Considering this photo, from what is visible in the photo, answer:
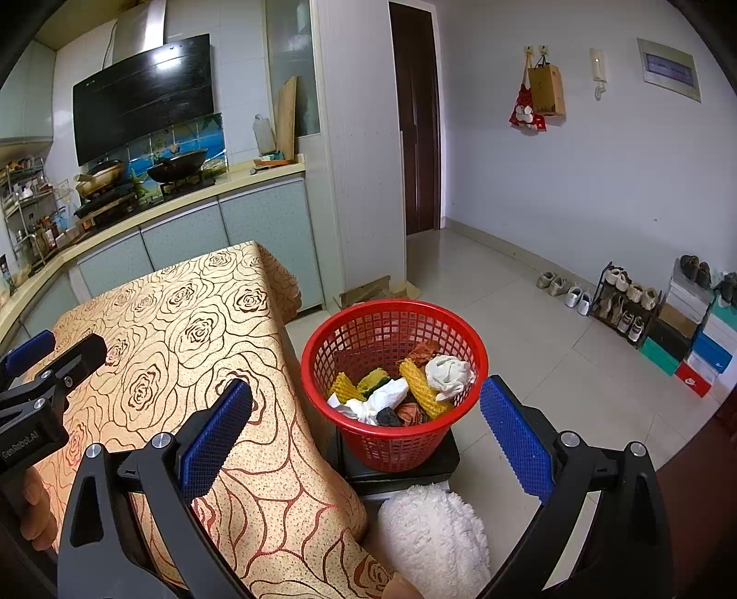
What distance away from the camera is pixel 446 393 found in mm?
264

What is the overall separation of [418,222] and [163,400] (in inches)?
91.38

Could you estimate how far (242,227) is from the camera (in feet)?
3.56

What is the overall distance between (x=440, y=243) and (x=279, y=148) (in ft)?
4.69

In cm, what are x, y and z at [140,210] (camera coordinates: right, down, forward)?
(-95.7, -39.0, 87.3)

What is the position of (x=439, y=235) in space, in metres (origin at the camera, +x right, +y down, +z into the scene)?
(0.615, -0.569, 2.299)

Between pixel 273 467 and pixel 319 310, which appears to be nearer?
pixel 273 467

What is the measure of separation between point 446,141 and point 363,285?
1648mm

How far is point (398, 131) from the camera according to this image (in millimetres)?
943

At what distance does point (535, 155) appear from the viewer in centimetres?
142.2

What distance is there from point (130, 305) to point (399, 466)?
1.902 feet

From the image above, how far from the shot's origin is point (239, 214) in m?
1.05

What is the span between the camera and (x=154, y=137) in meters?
1.03

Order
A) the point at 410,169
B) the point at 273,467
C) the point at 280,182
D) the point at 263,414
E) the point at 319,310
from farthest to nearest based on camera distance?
the point at 410,169 → the point at 319,310 → the point at 280,182 → the point at 263,414 → the point at 273,467

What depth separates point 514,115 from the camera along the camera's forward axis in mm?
1345

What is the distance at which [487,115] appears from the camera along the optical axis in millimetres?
1577

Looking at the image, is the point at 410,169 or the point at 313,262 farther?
the point at 410,169

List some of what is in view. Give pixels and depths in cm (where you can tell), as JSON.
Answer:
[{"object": "table", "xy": [194, 323], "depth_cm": 37.1}, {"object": "red mesh basket", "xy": [341, 350]}, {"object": "dark stand", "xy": [442, 461], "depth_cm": 36.7}]
